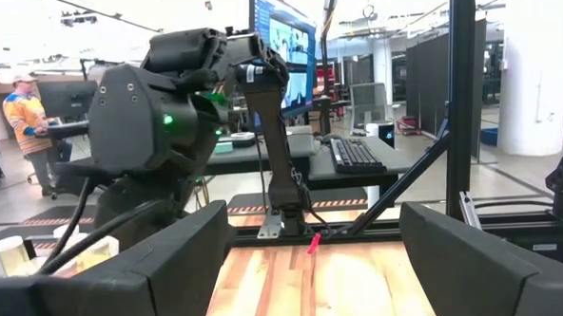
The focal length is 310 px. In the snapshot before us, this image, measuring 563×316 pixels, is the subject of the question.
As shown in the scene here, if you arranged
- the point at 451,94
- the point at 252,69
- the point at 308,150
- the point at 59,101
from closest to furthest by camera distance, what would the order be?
the point at 252,69
the point at 451,94
the point at 308,150
the point at 59,101

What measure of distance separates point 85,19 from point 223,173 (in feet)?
16.139

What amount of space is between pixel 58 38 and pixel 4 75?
0.978 meters

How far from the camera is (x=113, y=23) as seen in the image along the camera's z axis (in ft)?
15.113

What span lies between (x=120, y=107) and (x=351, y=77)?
15.737 ft

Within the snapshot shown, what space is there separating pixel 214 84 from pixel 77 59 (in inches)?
217.30

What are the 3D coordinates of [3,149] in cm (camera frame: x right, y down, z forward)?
(-445.0, -13.7, 496.1)

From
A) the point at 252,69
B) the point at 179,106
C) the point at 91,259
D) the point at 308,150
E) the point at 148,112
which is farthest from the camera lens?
the point at 308,150

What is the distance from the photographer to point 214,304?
53.5 centimetres

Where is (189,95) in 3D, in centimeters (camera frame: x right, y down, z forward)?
(-8.3, -5.7, 28.0)

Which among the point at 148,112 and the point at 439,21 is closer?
the point at 148,112

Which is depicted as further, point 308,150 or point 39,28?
point 39,28

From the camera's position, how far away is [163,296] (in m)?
0.064

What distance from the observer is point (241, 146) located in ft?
3.718

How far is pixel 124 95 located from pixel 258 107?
349 mm

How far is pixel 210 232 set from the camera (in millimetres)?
89

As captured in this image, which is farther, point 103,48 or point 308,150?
point 103,48

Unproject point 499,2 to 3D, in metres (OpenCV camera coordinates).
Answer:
(3.190, -2.280, 4.407)

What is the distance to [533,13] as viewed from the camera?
10.934 ft

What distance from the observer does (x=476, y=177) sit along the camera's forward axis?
10.577 ft

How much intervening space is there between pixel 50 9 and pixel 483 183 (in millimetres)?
6070

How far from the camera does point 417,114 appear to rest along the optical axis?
5.084 m

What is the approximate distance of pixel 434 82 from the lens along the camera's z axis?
4.481 m
